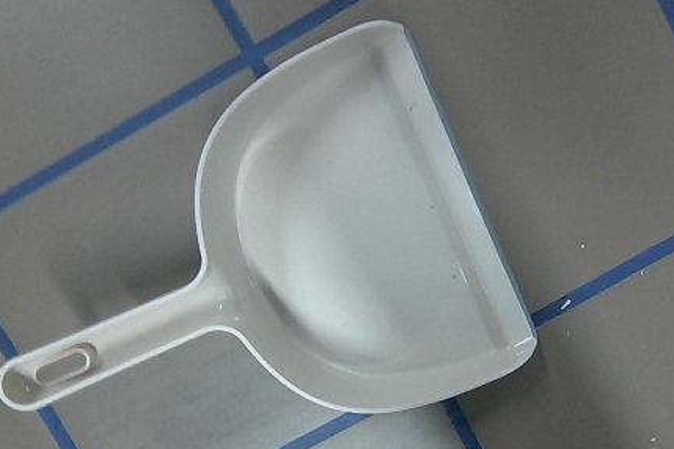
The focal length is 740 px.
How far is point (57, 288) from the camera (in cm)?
47.9
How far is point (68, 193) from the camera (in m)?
0.471
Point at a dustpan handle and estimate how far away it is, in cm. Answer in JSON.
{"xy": [32, 380], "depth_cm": 40.0}
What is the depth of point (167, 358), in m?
0.487
